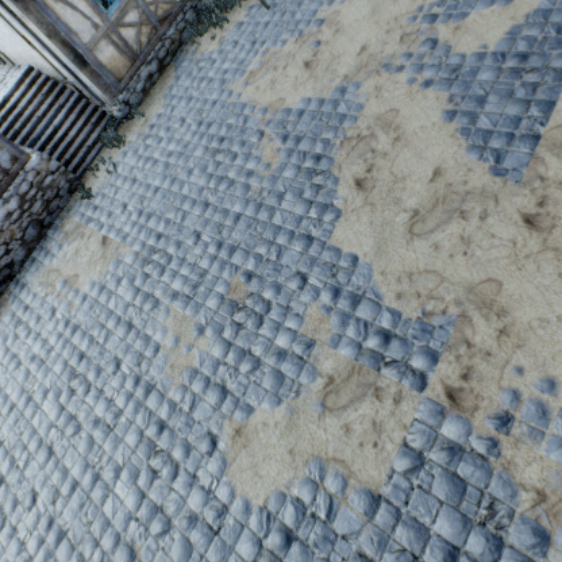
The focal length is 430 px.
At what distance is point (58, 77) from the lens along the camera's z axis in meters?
8.58

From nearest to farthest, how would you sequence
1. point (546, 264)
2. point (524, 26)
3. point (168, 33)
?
point (546, 264) < point (524, 26) < point (168, 33)

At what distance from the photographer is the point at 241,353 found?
5.42 m

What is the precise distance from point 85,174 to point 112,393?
16.1ft

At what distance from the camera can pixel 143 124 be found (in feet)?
27.9

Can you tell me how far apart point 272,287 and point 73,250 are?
4.31 m

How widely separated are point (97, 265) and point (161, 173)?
197 centimetres

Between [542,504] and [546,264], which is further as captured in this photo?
[546,264]

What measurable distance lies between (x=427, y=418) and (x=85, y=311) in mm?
5322

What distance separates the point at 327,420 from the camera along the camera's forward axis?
184 inches

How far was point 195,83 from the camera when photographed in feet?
27.3

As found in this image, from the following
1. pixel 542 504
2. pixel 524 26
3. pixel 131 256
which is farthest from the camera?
pixel 131 256

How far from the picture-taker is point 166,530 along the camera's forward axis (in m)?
4.90

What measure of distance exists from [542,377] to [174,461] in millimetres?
3959

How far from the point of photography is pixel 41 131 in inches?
339

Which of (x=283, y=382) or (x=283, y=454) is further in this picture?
(x=283, y=382)

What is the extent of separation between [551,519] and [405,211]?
3205mm

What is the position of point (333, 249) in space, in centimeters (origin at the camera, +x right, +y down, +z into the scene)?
(64, -42, 548)

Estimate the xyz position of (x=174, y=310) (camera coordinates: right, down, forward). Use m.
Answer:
(-1.53, 0.40, 6.14)

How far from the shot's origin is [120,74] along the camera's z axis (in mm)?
8478

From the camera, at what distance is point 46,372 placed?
6706 millimetres

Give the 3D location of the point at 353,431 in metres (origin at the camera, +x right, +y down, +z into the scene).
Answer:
(0.71, 1.50, 4.53)

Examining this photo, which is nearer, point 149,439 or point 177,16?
point 149,439
